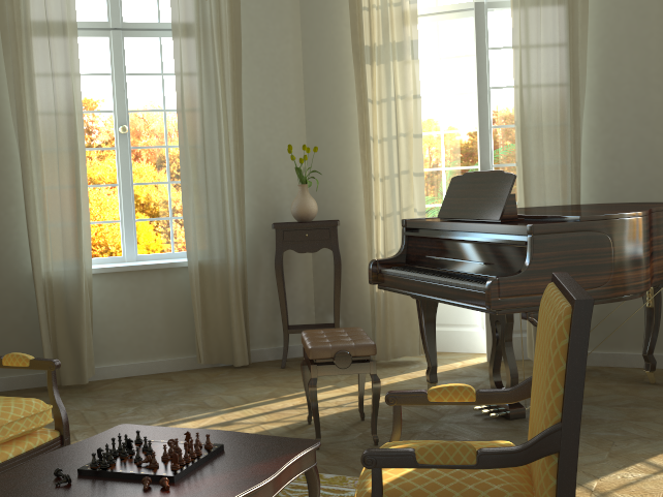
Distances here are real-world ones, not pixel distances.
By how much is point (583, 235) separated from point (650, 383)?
188 cm

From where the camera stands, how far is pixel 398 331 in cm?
714

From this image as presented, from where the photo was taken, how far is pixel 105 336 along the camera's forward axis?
6.97m

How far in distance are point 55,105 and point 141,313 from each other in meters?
1.69

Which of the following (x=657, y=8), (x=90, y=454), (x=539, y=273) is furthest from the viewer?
(x=657, y=8)

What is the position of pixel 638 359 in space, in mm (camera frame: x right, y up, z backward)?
(2175, -783, -6537)

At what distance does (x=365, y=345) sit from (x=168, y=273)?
2.71 meters

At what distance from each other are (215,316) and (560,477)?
4.99 meters

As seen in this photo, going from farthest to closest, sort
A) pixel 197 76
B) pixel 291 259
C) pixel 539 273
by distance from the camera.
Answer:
pixel 291 259
pixel 197 76
pixel 539 273

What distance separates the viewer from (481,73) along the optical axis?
22.4ft

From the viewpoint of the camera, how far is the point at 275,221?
24.3 ft

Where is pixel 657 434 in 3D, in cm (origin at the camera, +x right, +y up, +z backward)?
(172, -98, -489)

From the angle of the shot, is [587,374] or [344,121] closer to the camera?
[587,374]

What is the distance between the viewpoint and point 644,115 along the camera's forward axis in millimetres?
6403

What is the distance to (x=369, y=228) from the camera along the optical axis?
7.15 meters

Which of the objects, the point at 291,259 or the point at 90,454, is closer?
the point at 90,454

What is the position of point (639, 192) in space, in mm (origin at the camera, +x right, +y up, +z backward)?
(2154, 390, -6459)

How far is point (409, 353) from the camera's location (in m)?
7.17

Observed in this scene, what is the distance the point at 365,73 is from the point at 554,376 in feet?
16.3

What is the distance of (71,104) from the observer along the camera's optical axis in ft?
21.5

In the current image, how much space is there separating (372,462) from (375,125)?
487 centimetres

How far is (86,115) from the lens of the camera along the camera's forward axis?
23.4 feet

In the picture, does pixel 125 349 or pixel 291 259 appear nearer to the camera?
pixel 125 349
